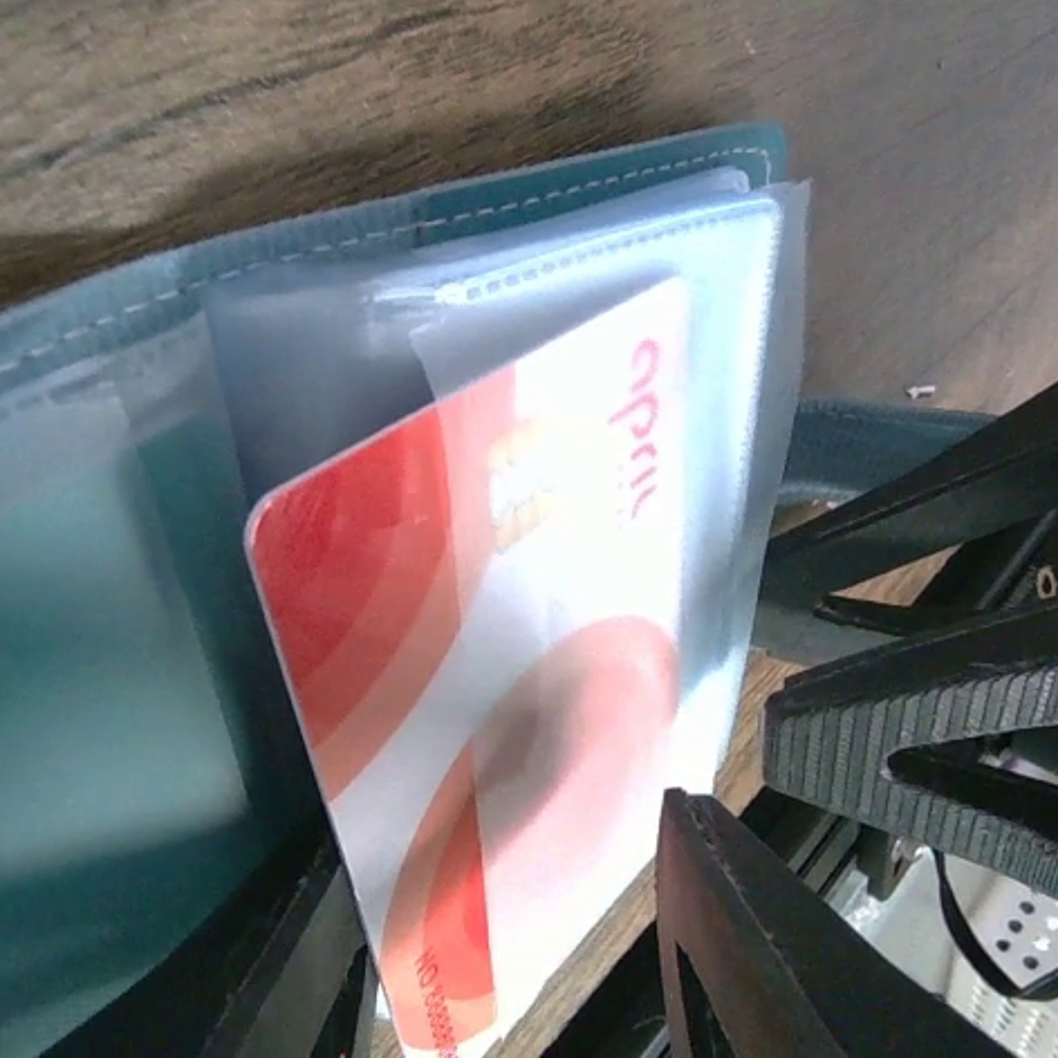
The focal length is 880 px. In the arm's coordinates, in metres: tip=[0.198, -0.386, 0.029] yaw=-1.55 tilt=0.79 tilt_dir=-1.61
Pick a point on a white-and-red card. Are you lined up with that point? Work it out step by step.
White-and-red card: pixel (507, 633)
Where the gripper would land if lowered vertically: (511, 840)
Error right in the image ≈ 0.000 m
Error up in the image ≈ 0.027 m
Image right, in the arm's axes = (cos(yaw), sin(yaw)) = (cos(-1.55), sin(-1.55)) = (0.021, -1.000)
Image up, in the arm's axes = (-sin(yaw), cos(yaw)) = (1.000, 0.021)
Move = error right × image right + error up × image up = 0.000 × (0.021, -1.000) + 0.027 × (1.000, 0.021) = (0.027, 0.001) m
Target = tip + move = (0.198, -0.386) + (0.027, 0.001) = (0.225, -0.385) m
Length of the move = √(0.027² + 0.001²) = 0.027 m
Lined up (within 0.02 m)? 0.027 ≥ 0.02, so no
